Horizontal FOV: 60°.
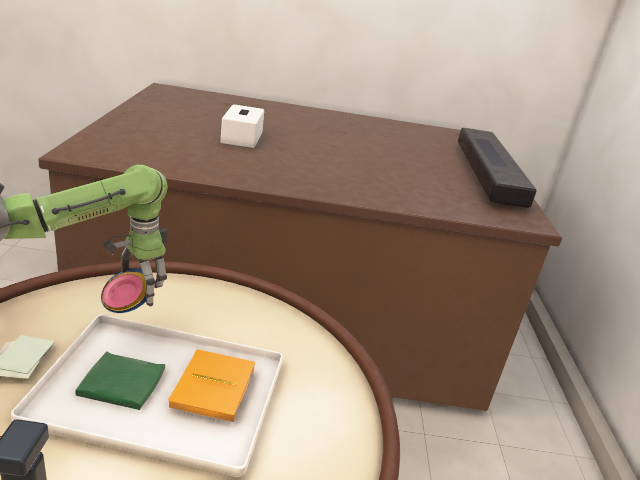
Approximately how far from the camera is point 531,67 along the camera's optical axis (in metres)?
2.832

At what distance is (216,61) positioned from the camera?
9.527ft

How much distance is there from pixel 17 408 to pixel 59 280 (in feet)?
1.562

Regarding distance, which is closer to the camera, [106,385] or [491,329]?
[106,385]

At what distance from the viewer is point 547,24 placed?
273.5cm

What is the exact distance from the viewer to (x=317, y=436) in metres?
1.136

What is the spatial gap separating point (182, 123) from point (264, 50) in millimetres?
735

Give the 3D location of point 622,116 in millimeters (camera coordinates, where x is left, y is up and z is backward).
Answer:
(-1358, 554, -2490)

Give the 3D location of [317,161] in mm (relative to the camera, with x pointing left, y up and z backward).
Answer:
(10, 313, -2214)

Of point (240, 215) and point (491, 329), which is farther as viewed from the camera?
point (491, 329)

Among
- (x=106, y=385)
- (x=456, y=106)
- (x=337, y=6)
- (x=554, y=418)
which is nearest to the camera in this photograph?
(x=106, y=385)

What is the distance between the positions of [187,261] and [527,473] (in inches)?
58.66

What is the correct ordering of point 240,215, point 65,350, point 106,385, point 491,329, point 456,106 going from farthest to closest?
point 456,106, point 491,329, point 240,215, point 65,350, point 106,385

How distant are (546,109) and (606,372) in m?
1.384

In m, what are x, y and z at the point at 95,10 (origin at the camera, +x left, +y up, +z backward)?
(1.141, 1.166, -2.819)

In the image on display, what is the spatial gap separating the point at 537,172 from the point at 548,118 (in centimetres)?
30.4

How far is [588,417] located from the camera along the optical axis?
227.0 centimetres

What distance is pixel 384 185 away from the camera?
208.5 cm

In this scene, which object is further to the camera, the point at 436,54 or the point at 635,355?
the point at 436,54

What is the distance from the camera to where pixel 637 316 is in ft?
7.083

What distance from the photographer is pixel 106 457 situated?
3.354 feet

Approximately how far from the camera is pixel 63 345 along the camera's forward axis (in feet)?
4.154

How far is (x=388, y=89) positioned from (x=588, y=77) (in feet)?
3.339
